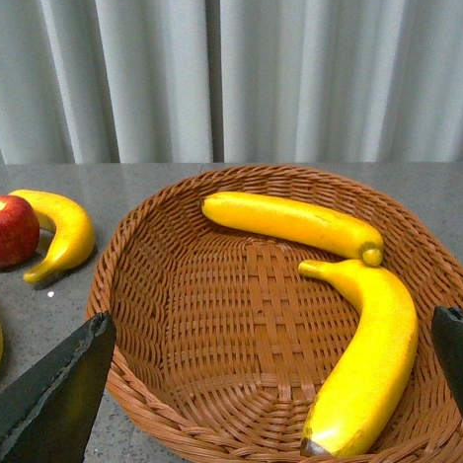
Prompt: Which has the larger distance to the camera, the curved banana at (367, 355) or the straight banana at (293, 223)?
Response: straight banana

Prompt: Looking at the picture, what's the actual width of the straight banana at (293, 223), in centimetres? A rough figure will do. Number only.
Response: 4

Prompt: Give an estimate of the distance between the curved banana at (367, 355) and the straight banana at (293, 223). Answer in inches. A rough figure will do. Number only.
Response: 7

